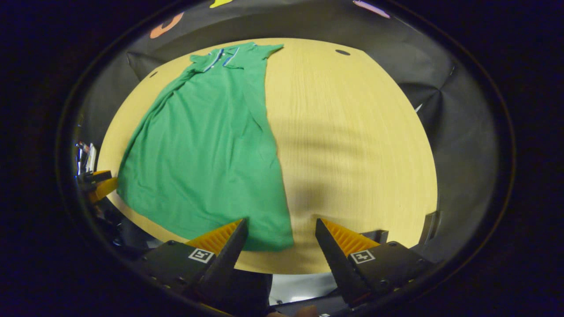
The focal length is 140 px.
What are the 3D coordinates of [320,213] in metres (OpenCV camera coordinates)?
(0.046, 0.070, 0.155)

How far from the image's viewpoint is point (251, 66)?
0.796ft

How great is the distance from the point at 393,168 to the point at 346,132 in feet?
0.332

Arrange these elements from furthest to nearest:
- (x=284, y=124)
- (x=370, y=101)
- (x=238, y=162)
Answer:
(x=370, y=101), (x=284, y=124), (x=238, y=162)

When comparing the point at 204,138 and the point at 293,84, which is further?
the point at 293,84

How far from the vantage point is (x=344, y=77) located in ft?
0.805

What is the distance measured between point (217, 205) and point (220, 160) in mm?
67

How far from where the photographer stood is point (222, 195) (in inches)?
6.27

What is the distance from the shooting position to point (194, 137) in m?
0.182

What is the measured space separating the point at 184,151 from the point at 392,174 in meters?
0.318

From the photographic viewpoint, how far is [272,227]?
14.8cm

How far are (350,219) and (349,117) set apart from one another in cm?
17.2

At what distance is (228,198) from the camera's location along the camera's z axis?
0.520 ft

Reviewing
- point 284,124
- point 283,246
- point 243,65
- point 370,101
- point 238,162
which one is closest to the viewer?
point 283,246

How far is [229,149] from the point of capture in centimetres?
17.8

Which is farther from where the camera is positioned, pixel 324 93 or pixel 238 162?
pixel 324 93

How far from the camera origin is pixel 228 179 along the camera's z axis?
167 millimetres

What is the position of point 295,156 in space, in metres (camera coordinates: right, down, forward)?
(0.016, -0.007, 0.178)

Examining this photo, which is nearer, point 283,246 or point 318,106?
point 283,246

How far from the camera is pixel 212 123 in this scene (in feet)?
0.627

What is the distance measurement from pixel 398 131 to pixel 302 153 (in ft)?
0.666

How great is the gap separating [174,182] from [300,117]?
214 mm

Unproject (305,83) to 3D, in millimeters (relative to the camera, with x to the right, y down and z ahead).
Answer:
(43, -168, 229)
